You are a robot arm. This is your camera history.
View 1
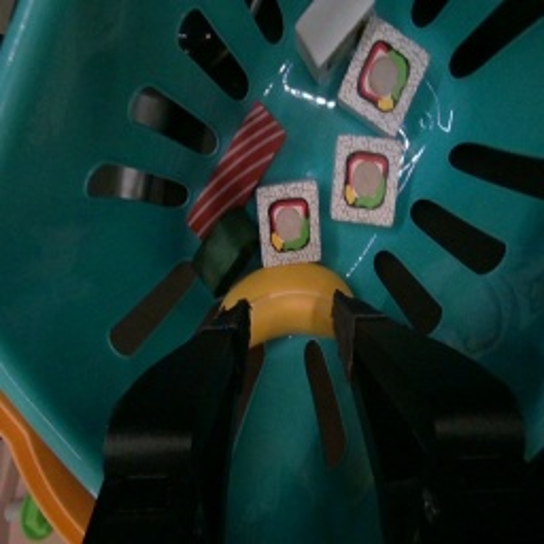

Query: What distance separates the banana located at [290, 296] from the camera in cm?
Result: approximately 19.5 cm
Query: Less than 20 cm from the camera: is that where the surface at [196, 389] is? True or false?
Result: true
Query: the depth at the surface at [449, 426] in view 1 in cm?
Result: approximately 7.1 cm
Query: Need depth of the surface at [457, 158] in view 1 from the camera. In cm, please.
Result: approximately 19.2 cm
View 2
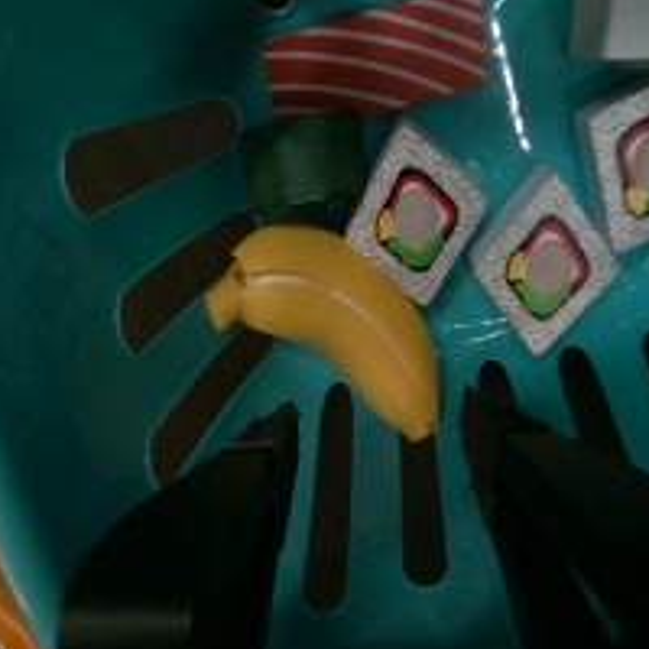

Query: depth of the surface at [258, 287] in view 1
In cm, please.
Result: approximately 20.2 cm
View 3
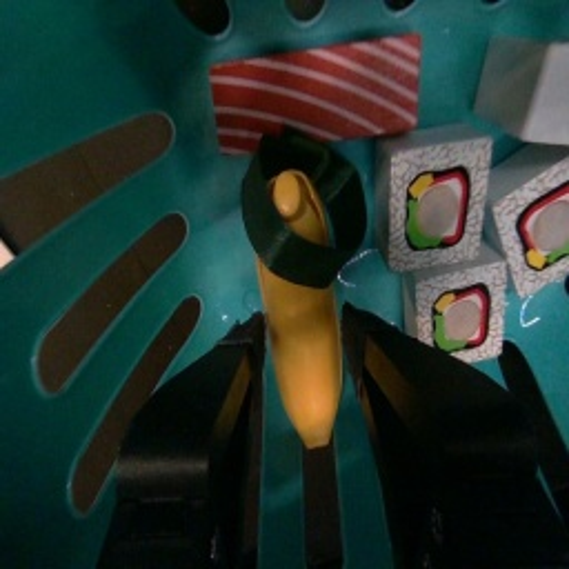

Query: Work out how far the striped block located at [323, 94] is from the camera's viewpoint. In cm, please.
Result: approximately 12.5 cm
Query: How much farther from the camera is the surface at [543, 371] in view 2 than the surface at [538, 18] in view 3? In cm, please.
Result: 8.4 cm
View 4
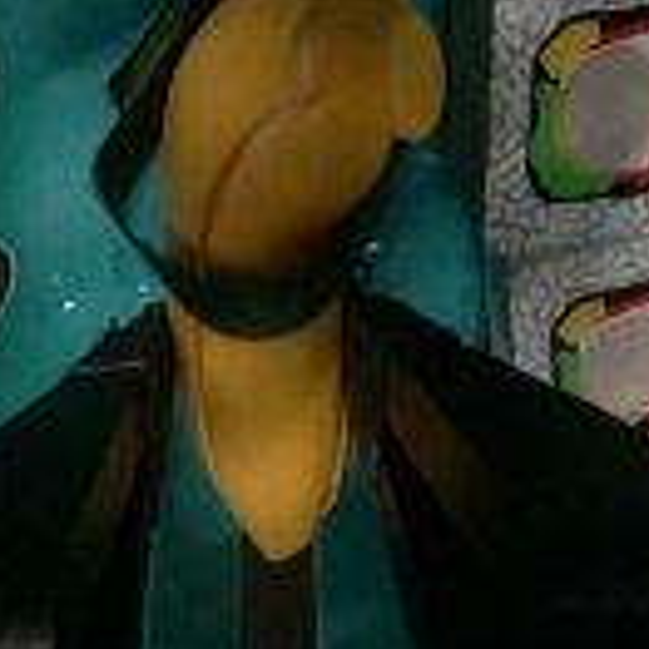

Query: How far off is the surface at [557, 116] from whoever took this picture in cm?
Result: approximately 12.4 cm
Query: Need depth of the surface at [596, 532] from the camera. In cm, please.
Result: approximately 7.9 cm
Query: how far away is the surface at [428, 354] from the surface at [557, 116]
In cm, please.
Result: approximately 3.6 cm
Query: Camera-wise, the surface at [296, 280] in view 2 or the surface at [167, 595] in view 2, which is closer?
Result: the surface at [167, 595] in view 2
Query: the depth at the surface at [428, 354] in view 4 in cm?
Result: approximately 11.4 cm
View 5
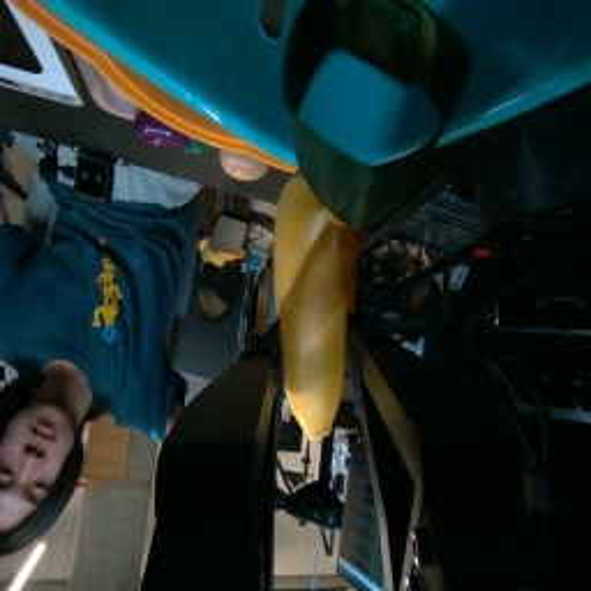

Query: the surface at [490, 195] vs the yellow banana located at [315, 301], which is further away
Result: the surface at [490, 195]
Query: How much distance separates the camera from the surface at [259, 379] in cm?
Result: approximately 10.0 cm
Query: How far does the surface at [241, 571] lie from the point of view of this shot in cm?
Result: approximately 6.6 cm
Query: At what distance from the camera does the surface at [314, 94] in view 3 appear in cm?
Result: approximately 12.5 cm
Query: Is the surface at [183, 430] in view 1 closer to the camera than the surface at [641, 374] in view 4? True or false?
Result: true
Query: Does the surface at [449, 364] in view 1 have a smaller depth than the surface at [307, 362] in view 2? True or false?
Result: true
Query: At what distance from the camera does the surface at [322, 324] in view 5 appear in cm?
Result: approximately 12.7 cm
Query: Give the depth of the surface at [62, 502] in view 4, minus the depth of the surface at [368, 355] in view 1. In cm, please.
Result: -2.5 cm
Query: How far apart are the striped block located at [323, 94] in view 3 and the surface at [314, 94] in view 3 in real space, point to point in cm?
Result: approximately 0.3 cm
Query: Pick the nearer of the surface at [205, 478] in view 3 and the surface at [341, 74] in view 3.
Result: the surface at [205, 478] in view 3
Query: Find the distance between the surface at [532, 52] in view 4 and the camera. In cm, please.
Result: approximately 11.9 cm
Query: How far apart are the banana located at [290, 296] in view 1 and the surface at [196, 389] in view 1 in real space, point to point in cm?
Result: approximately 11.8 cm
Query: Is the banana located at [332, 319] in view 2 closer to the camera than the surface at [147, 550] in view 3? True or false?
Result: false
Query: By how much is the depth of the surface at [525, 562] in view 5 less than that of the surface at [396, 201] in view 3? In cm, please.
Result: 6.7 cm
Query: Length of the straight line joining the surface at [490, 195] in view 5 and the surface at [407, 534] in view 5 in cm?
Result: approximately 27.7 cm
